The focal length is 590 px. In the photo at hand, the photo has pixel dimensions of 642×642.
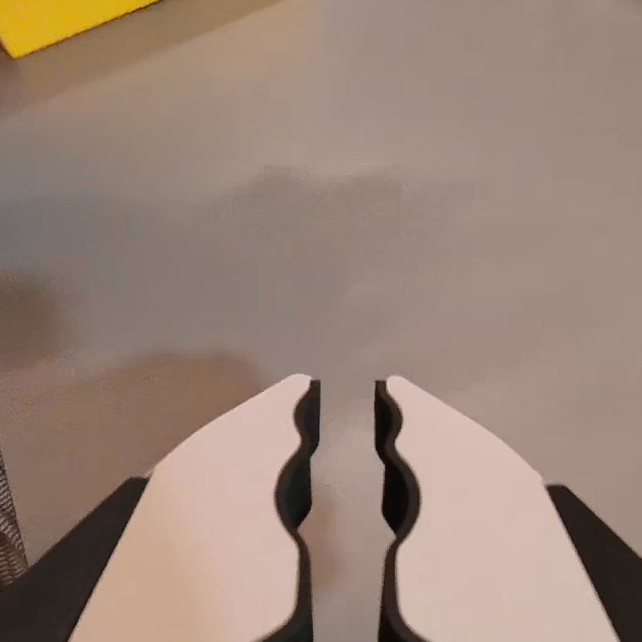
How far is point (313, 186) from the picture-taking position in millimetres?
335

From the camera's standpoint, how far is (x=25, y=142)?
0.410m

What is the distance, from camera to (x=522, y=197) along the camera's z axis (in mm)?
303

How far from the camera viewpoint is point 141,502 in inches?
3.49

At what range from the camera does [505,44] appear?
40.8cm

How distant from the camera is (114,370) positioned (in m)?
0.264

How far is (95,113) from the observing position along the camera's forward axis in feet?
1.389
